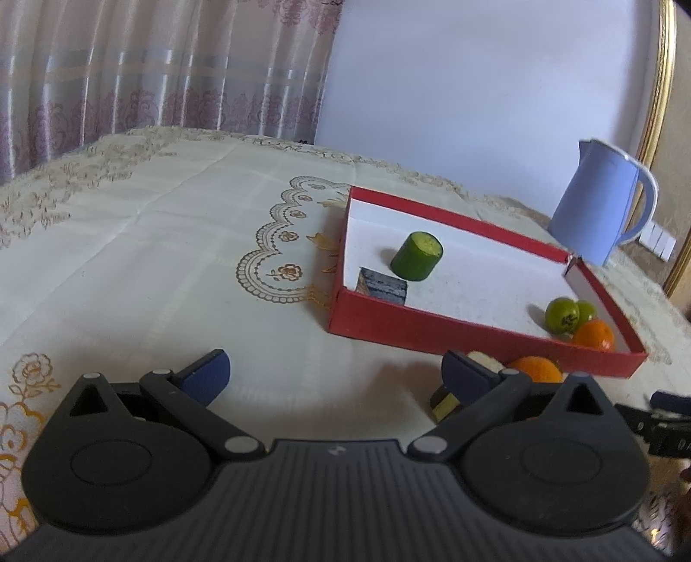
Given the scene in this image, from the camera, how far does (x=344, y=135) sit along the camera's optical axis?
4.036ft

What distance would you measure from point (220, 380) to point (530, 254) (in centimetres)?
37.0

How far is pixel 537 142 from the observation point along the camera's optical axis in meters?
0.92

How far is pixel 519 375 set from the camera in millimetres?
89

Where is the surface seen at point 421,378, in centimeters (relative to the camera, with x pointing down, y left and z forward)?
(6.1, -4.9, 17.7)

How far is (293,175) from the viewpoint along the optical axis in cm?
43.0

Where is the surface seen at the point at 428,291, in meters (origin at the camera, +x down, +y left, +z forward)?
(0.014, -0.074, 0.255)

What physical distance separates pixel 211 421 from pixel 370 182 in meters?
0.46

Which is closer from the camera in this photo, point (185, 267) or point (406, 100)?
point (185, 267)

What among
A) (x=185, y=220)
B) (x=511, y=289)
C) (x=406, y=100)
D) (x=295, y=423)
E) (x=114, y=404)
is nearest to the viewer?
(x=114, y=404)

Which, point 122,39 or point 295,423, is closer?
point 295,423

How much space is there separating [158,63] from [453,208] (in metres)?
0.76

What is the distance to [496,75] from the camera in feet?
2.88

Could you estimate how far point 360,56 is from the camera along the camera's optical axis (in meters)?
1.05

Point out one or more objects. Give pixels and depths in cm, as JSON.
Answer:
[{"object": "box", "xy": [475, 336], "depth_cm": 18.1}]

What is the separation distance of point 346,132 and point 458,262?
1070 millimetres

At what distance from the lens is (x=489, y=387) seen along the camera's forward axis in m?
0.10

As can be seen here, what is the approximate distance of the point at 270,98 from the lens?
104.2cm
